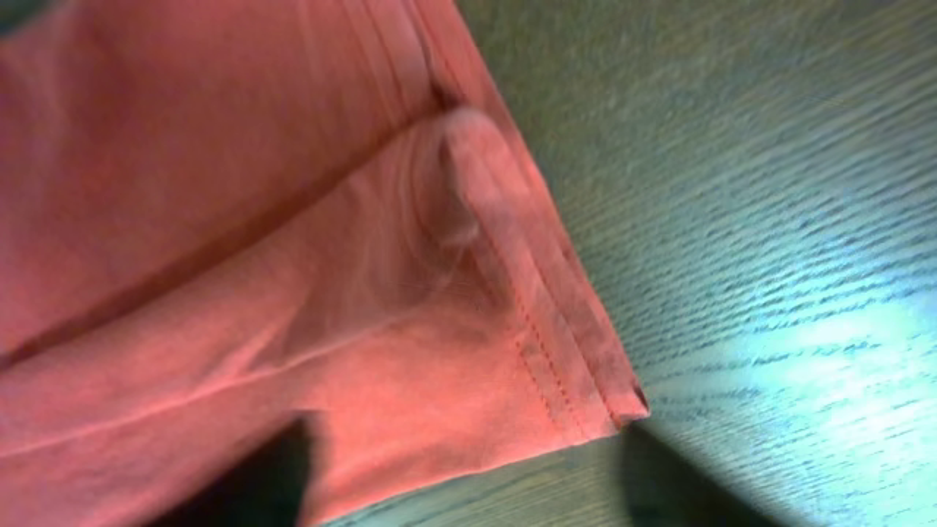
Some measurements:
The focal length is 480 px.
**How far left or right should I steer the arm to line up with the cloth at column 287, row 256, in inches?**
left: 2.1

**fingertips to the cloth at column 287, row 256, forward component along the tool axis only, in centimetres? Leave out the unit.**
6.1

